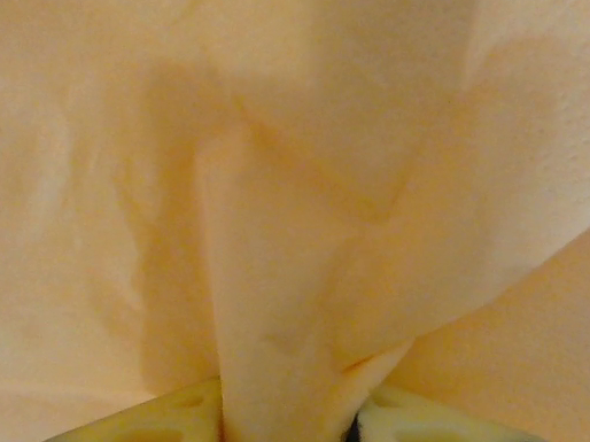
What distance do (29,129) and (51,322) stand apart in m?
0.038

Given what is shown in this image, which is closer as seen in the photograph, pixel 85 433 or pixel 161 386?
pixel 85 433

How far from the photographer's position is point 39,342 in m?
0.089

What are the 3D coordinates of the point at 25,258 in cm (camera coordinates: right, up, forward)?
(-5.2, -0.7, 8.5)

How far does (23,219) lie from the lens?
8.3 cm

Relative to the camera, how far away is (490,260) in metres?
0.080

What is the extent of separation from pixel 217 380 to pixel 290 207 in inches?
1.40

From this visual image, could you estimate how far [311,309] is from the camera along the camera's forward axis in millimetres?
80

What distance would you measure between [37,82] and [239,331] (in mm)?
55

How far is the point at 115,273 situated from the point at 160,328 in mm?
14

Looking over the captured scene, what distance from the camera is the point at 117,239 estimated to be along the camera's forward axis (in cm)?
8.4

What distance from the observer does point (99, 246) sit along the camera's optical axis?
8.4 cm

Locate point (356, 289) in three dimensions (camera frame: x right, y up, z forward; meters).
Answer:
(0.011, -0.013, 0.084)

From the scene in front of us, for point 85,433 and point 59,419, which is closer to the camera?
point 85,433

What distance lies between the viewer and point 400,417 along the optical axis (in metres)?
0.071

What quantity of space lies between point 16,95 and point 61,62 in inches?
0.40

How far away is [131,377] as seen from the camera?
92mm

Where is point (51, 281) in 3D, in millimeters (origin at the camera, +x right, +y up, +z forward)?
(-48, -12, 86)

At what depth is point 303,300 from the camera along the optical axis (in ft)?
0.261

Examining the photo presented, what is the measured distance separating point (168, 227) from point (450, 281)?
0.053 meters
